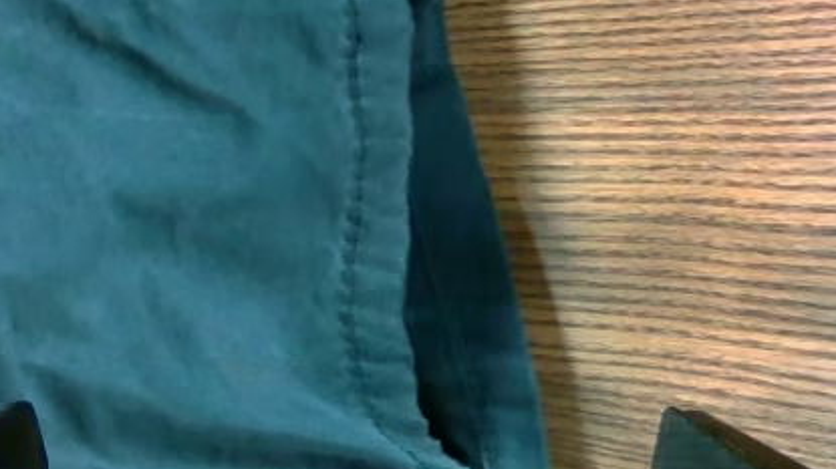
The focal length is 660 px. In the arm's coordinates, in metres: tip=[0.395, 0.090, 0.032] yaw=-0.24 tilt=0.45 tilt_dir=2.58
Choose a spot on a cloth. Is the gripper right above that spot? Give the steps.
Cloth: at (109, 202)
Spot straight below the gripper: (452, 317)
Offset right in the picture ≈ -0.087 m
Offset up in the picture ≈ 0.014 m
Picture right, in the arm's axes = (cos(yaw), sin(yaw)) = (cos(-0.24), sin(-0.24)) = (0.971, -0.238)
Picture up, in the arm's axes = (-sin(yaw), cos(yaw)) = (0.238, 0.971)
Move = offset right * picture right + offset up * picture up = -0.087 * (0.971, -0.238) + 0.014 * (0.238, 0.971) = (-0.081, 0.034) m
Target = tip + move = (0.395, 0.090) + (-0.081, 0.034) = (0.314, 0.124) m
Length of the move = sqrt((-0.081)^2 + 0.034^2) = 0.088 m
Lined up (within 0.02 m)? 0.088 >= 0.02, so no
